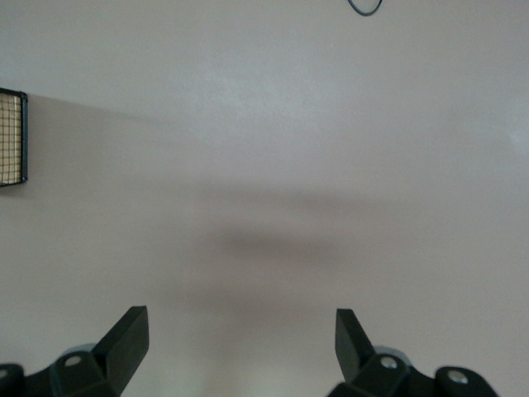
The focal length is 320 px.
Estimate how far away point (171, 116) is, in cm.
54.7
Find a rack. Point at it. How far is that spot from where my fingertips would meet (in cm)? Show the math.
Where the fingertips would meet: pixel (245, 316), depth ≈ 16.4 cm
Rack: pixel (12, 136), depth ≈ 53.4 cm
Forward = object depth - fingertip depth = 53.4 - 16.4 = 37.0 cm
Right of the fingertips ≈ -41.7 cm
Down from the fingertips ≈ -16.6 cm
Straight-line distance = √(forward² + right² + down²) = √(37.0² + (-41.7)² + (-16.6)²) = 58.2 cm
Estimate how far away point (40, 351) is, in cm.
63.6
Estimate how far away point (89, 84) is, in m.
0.540
